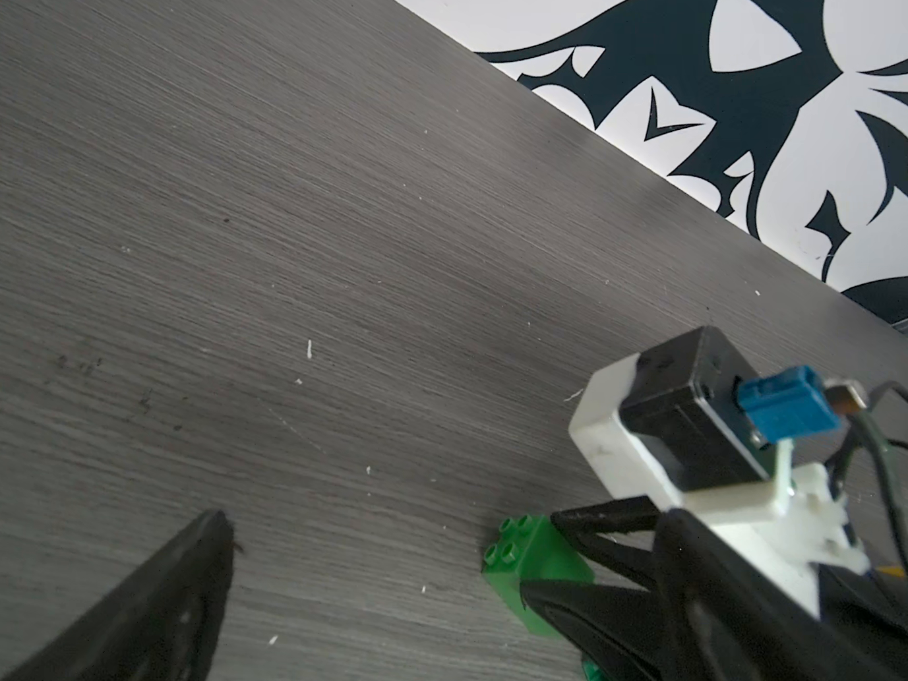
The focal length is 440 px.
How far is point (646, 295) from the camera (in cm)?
42.5
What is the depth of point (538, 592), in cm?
18.7
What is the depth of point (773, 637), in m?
0.064
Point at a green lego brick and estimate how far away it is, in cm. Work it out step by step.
Position in the image: (531, 554)
Edge pixels: (504, 601), (570, 545)
Size in the image = √((570 - 504)² + (601 - 545)²) = 87 px
True size ≈ 4.2 cm
Distance from the camera = focal length · true size / size in the image = 440 · 4.2 / 87 = 21.2 cm
